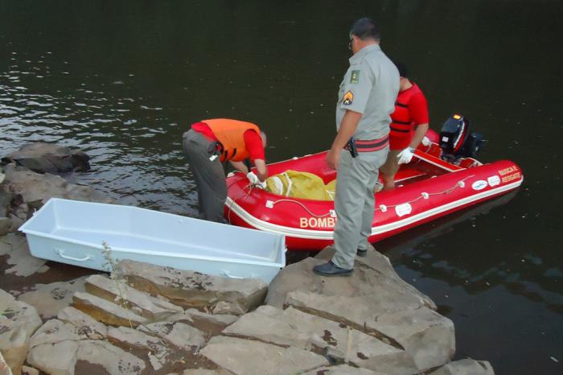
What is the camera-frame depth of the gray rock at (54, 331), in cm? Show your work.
Edge pixels: (29, 345), (85, 336)
True span across the line of sight ≈ 35.7 cm
Span in the image = √((85 - 29)² + (345 - 336)²) = 57 px
Focal length ≈ 530 px
Distance = focal length × true span / span in the image = 530 × 35.7 / 57 = 331.9 cm
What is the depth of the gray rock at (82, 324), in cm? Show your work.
Edge pixels: (60, 310), (105, 338)
True span across the line of sight ≈ 35.3 cm
Span in the image = √((105 - 60)² + (338 - 310)²) = 53 px
Distance = focal length × true span / span in the image = 530 × 35.3 / 53 = 353.0 cm
